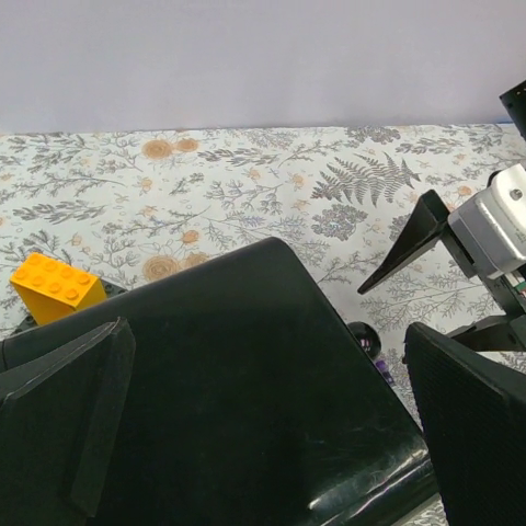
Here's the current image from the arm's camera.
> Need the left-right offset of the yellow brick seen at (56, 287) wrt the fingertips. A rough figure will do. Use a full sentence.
The horizontal offset in the image from the tool tip to the yellow brick seen at (56, 287) is 17 cm left.
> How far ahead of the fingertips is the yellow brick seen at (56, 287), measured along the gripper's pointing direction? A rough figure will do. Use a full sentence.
Projected onto the approach axis, the distance from the fingertips to the yellow brick seen at (56, 287) comes to 15 cm.
